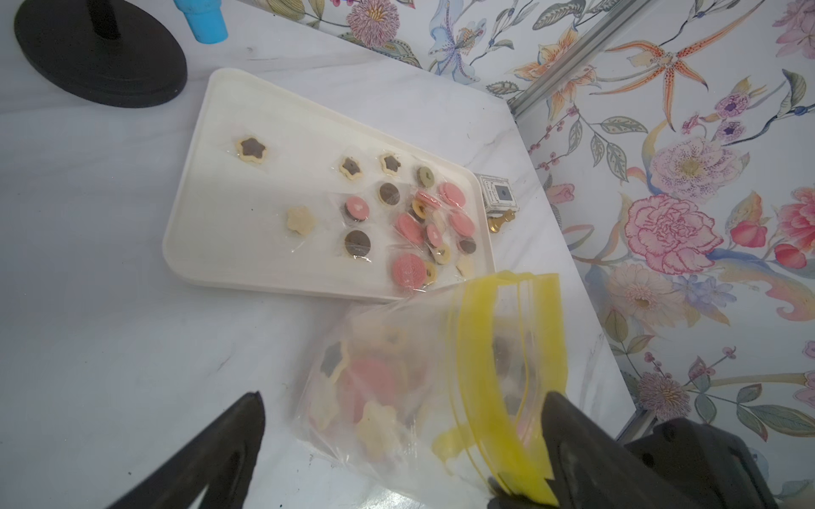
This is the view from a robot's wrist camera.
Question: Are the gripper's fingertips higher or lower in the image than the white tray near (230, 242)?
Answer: Lower

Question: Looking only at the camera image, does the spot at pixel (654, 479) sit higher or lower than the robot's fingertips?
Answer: Lower

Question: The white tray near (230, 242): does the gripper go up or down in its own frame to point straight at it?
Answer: Down

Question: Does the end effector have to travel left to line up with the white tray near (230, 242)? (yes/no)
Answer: Yes

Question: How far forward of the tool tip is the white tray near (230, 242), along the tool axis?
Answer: 0.17 metres

